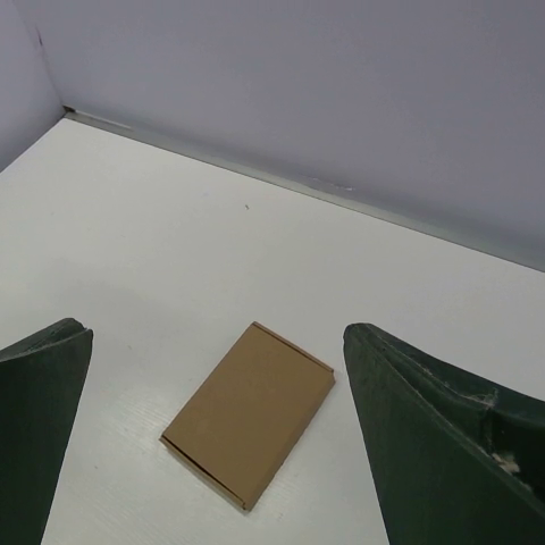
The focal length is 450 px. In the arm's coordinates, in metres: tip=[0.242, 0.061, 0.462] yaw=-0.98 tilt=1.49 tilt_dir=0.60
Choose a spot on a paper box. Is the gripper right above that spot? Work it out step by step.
Paper box: at (251, 411)
Going straight down, the gripper lands at: (265, 511)
Gap right in the image ≈ -0.012 m
Gap up in the image ≈ 0.110 m
Image right, in the arm's axes = (cos(yaw), sin(yaw)) = (cos(-0.98), sin(-0.98)) = (0.557, -0.830)
Image up, in the arm's axes = (-sin(yaw), cos(yaw)) = (0.830, 0.557)
Move = gap right * image right + gap up * image up = -0.012 * (0.557, -0.830) + 0.110 * (0.830, 0.557) = (0.085, 0.071) m
Target = tip + move = (0.242, 0.061) + (0.085, 0.071) = (0.327, 0.132) m
Length of the move = sqrt(0.085^2 + 0.071^2) = 0.111 m
Lined up (within 0.02 m)? 0.111 >= 0.02, so no
